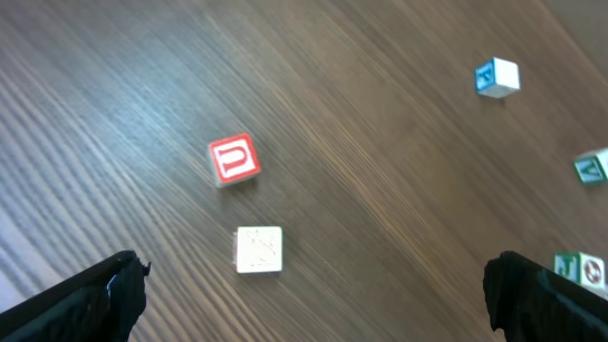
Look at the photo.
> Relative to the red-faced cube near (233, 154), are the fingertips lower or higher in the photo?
In the photo, the fingertips appear lower than the red-faced cube near (233, 154).
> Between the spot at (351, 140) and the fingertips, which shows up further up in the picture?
The spot at (351, 140) is further up in the picture.
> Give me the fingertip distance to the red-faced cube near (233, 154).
It's 17.7 centimeters.
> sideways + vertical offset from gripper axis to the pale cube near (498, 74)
It's 17.9 centimeters right and 2.7 centimeters down in the gripper's frame.
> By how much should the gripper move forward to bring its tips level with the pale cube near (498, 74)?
29.0 centimeters more.
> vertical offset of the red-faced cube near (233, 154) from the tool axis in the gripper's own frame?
You'd move 4.9 centimeters down.
